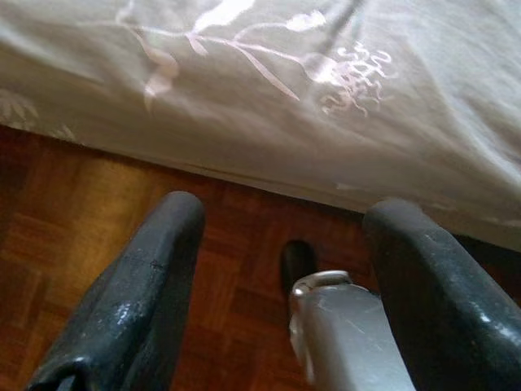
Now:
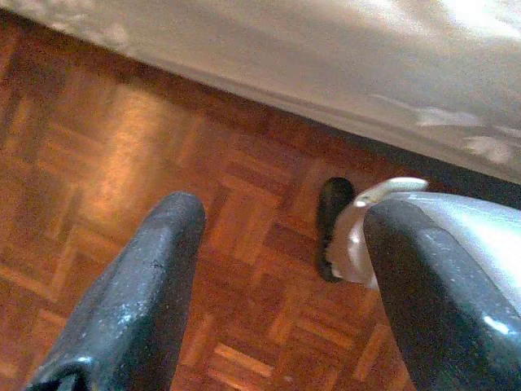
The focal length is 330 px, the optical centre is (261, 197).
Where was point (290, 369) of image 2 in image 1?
out of view
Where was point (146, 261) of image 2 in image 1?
on the gripper
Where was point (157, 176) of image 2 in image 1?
hidden
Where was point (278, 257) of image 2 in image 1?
[245, 322]
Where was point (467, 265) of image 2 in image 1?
on the gripper
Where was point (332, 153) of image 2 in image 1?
[285, 216]
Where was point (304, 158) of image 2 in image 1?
[260, 223]
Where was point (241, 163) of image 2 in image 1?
hidden
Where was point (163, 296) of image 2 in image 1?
on the gripper
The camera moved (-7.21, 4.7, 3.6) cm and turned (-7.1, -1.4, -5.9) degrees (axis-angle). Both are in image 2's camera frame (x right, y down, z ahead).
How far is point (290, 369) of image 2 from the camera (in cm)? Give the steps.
Same point in image 1: out of view, so can't triangulate
Depth by eye ~ 69.4 cm
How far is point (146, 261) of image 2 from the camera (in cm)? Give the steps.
Same point in image 1: it moves with the camera, so can't triangulate
Depth by eye ~ 6.4 cm
